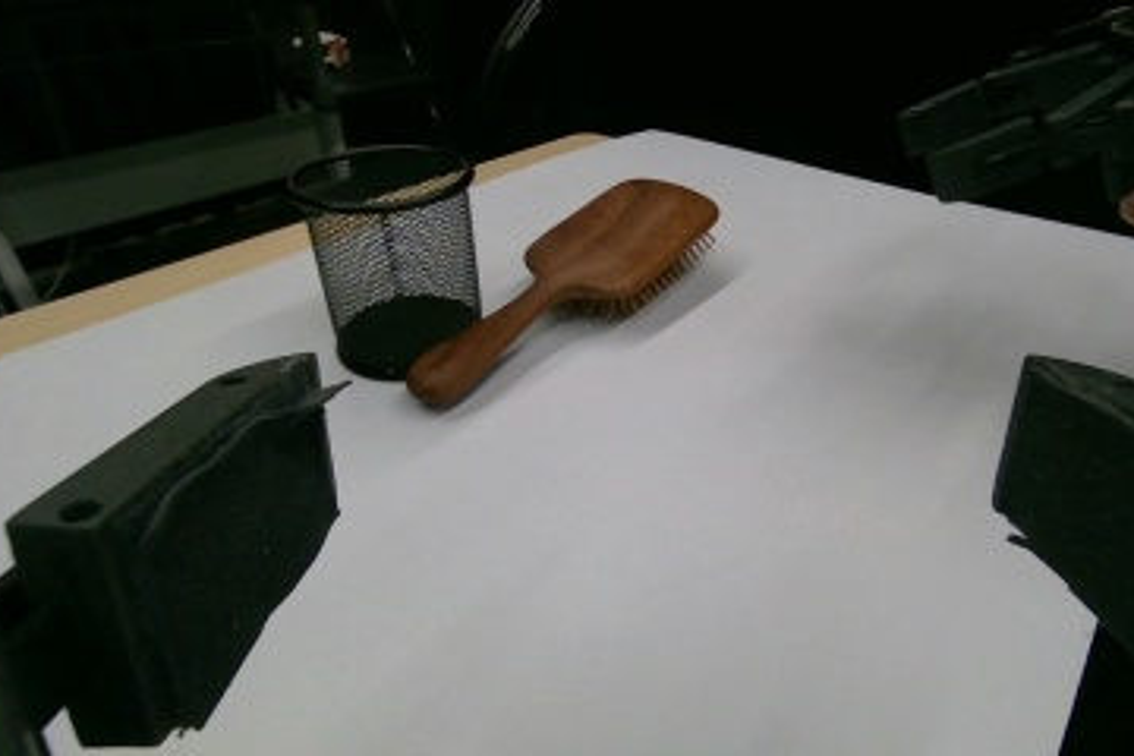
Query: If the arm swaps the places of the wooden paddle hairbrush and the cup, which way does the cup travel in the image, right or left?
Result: right
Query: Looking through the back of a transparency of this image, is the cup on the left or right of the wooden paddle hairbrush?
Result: right
